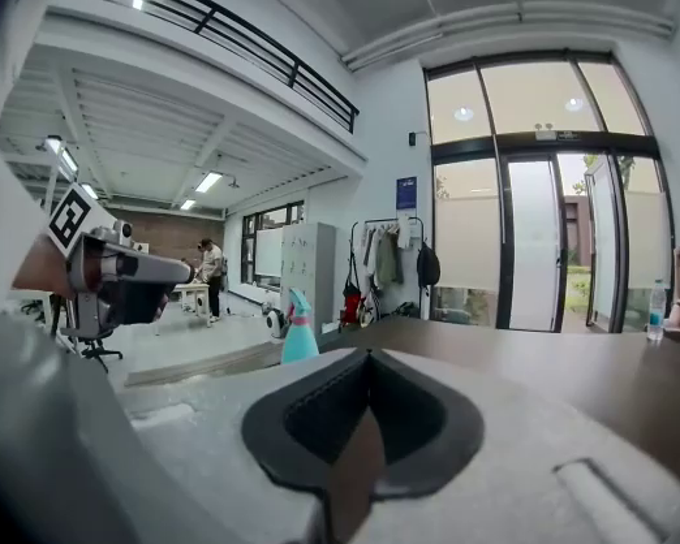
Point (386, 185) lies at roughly 2.58 m from the camera.
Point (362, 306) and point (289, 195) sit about 3.02 m from each other.
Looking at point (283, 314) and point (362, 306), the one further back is point (283, 314).
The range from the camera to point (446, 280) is 2.45 m.
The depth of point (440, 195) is 2.38 m.
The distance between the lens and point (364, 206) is 2.83 m.
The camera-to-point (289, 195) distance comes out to 4.12 m.
